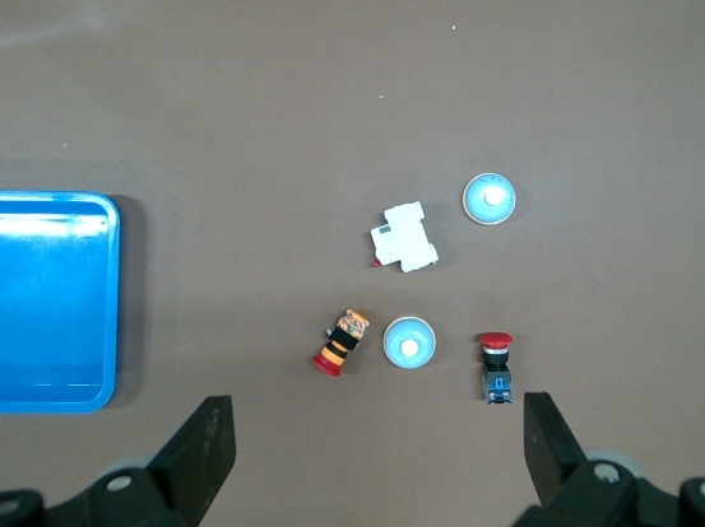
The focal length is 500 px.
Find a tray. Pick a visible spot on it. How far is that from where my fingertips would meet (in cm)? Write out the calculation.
Where the fingertips would meet: pixel (378, 402), depth ≈ 16.4 cm
Tray: pixel (58, 234), depth ≈ 60.9 cm
Ahead = object depth - fingertip depth = 60.9 - 16.4 = 44.5 cm
Right of the fingertips ≈ -42.9 cm
Down from the fingertips ≈ -4.6 cm
Straight-line distance = sqrt(ahead^2 + right^2 + down^2) = sqrt(44.5^2 + (-42.9)^2 + (-4.6)^2) = 62.0 cm
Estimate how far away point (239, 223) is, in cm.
61.5
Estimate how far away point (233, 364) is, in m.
0.610
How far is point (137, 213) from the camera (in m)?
0.614
